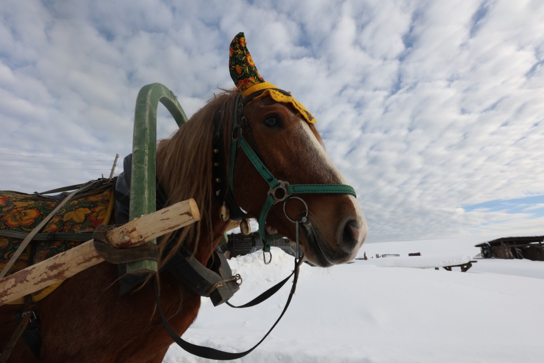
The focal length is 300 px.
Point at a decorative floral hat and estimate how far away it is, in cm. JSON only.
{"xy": [254, 79], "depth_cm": 92.4}
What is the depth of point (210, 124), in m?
0.890
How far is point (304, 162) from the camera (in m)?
0.786
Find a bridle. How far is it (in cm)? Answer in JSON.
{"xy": [239, 215], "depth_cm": 87.4}
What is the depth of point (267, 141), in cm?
82.7
